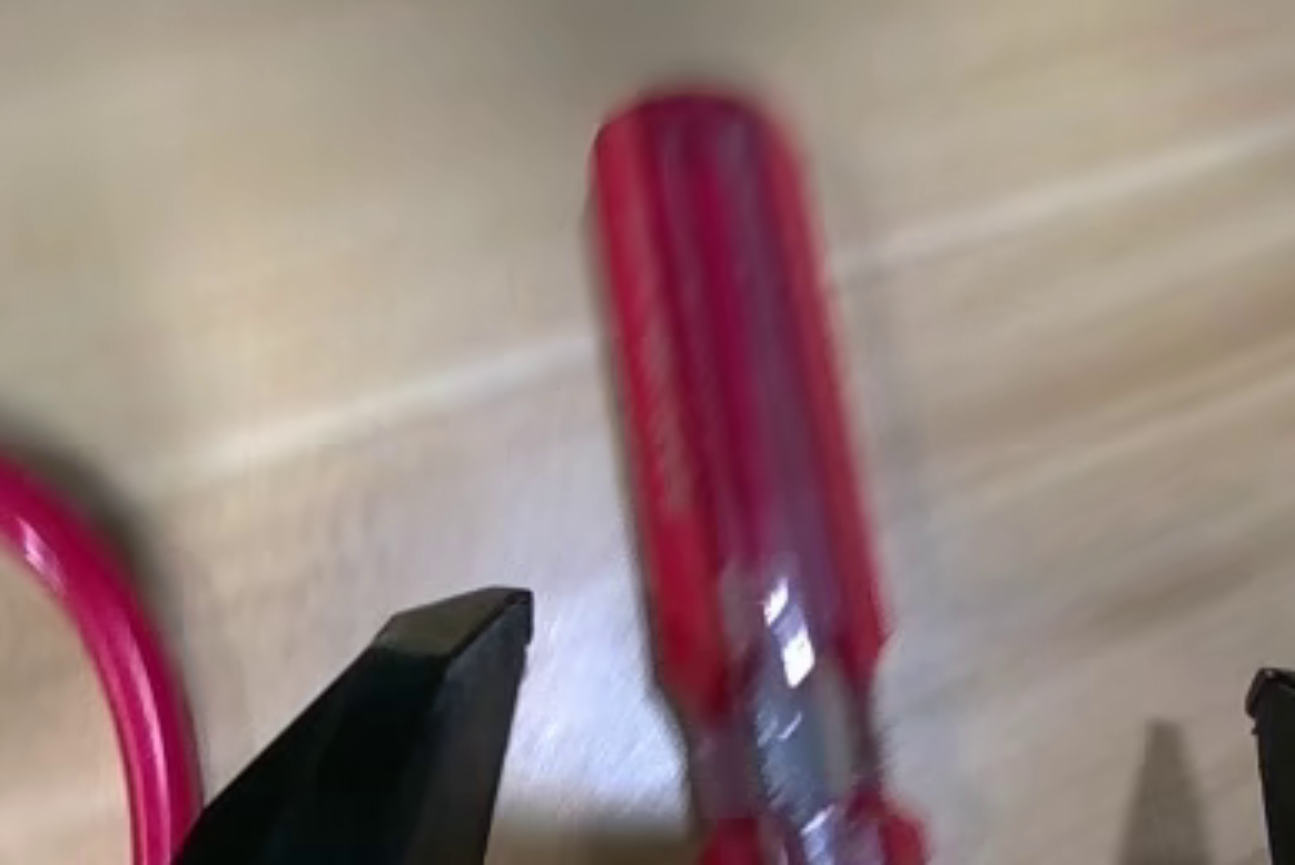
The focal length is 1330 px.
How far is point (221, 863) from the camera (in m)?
0.081
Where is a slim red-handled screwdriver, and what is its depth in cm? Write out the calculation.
Pixel: (725, 355)
Edge pixels: (641, 601), (875, 560)
Apparent span = √((875 - 641)² + (601 - 560)²) = 238 px
True span ≈ 2.4 cm
Depth = focal length × true span / apparent span = 1330 × 2.4 / 238 = 13.4 cm
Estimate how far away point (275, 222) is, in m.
0.152
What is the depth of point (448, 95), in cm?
15.8
